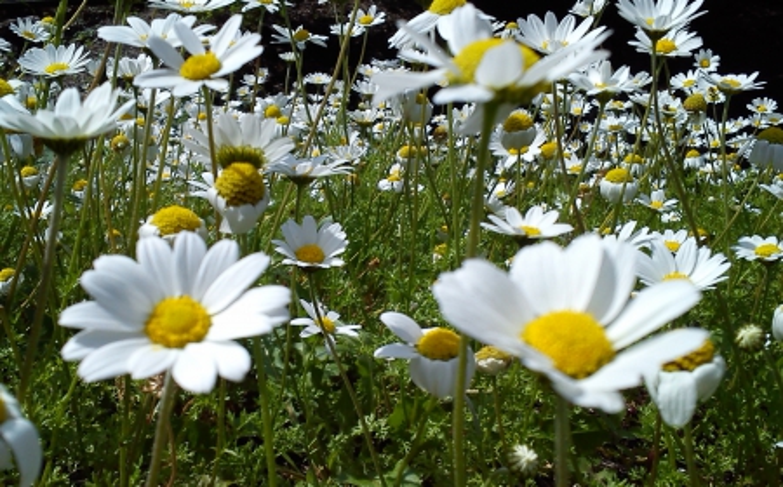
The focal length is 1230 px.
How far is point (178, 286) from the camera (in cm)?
19.1
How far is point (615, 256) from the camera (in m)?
0.177
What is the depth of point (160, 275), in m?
0.190
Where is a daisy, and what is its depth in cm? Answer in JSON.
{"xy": [573, 315], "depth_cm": 17.0}
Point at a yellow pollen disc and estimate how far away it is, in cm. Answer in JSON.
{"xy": [571, 341], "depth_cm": 16.5}
